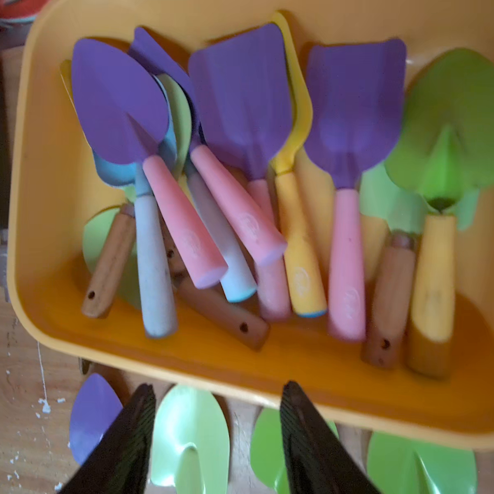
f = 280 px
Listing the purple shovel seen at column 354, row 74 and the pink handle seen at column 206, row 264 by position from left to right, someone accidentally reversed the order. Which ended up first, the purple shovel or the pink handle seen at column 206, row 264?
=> The purple shovel
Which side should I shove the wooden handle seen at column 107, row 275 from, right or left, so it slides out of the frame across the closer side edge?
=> Right
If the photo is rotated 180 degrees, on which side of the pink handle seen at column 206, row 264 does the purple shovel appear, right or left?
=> Left
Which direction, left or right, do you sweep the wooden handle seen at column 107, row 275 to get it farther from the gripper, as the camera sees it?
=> Left
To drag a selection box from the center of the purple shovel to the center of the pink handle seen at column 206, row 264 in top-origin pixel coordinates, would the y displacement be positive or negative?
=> Positive
